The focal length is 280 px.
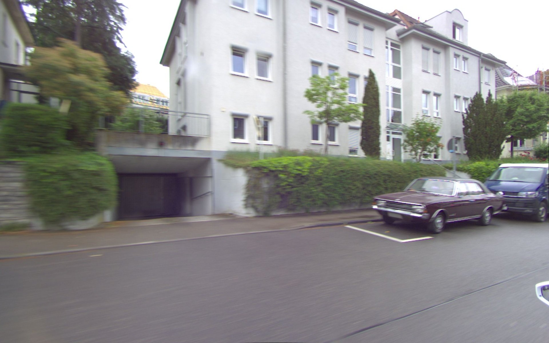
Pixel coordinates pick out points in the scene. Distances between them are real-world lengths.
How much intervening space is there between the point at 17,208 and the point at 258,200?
5791mm

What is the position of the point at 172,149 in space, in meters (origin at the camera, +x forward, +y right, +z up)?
(10.89, -4.03, 0.92)

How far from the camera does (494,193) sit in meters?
8.93

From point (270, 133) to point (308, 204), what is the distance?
14.7ft

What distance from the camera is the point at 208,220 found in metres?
8.11

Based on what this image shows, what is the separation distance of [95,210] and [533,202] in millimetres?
13417

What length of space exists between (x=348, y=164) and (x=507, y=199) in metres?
5.58

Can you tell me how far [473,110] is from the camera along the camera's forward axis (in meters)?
17.6

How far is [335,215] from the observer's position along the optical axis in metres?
9.46

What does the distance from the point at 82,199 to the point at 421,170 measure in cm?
1246

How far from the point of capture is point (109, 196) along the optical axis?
757 centimetres

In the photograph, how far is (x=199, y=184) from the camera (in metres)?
13.5

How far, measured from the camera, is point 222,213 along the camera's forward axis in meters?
9.86

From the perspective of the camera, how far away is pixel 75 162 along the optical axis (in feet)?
21.6

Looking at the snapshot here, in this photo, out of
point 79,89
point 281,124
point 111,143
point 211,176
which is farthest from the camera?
point 281,124

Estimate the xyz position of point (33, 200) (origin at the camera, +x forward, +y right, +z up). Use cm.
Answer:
(612, -528, -56)

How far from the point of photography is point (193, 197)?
47.2 feet

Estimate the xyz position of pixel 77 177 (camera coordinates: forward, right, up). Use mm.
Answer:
(6528, -4617, -80)

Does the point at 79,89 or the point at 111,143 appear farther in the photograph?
the point at 111,143

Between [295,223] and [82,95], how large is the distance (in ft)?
20.8

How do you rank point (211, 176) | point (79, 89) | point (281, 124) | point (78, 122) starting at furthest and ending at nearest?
point (281, 124), point (211, 176), point (78, 122), point (79, 89)

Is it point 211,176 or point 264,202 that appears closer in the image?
point 264,202
